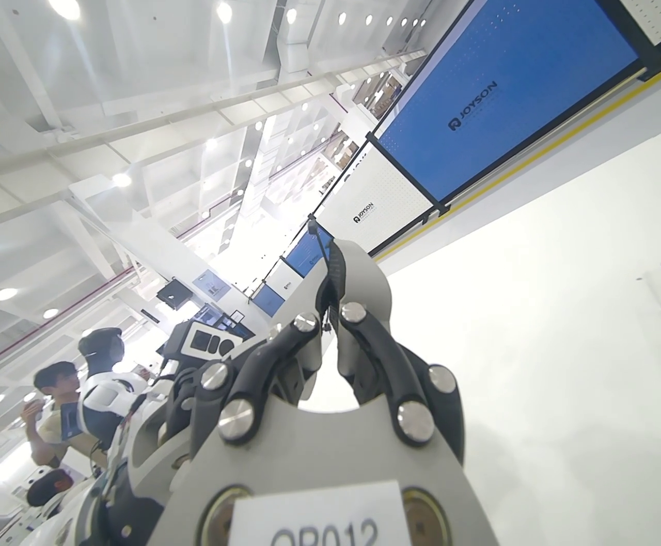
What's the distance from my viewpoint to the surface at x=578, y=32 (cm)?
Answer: It's roughly 138.6 cm from the lens.
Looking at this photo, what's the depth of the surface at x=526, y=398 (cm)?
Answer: About 20.4 cm from the camera.
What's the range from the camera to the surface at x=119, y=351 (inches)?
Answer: It's roughly 55.7 in from the lens.
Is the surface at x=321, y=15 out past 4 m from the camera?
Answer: Yep
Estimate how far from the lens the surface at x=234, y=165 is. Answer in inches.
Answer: It's 294.7 in away.
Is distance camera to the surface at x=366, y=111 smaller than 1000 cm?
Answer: Yep
